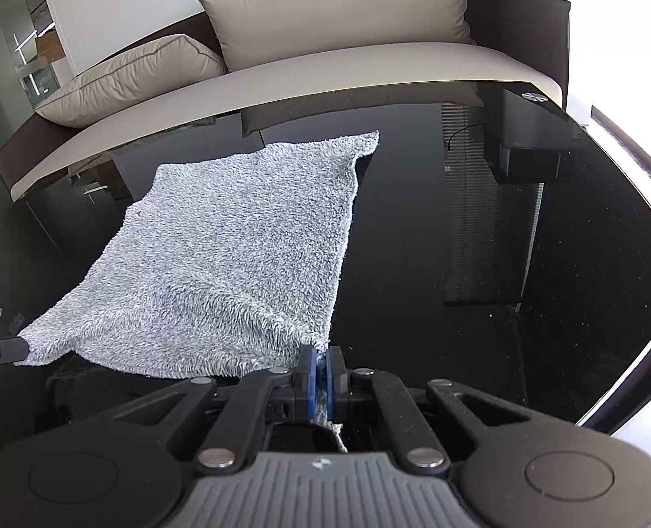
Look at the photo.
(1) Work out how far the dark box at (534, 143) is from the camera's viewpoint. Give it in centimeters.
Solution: 28.9 centimeters
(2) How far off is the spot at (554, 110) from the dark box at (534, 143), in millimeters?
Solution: 124 millimeters
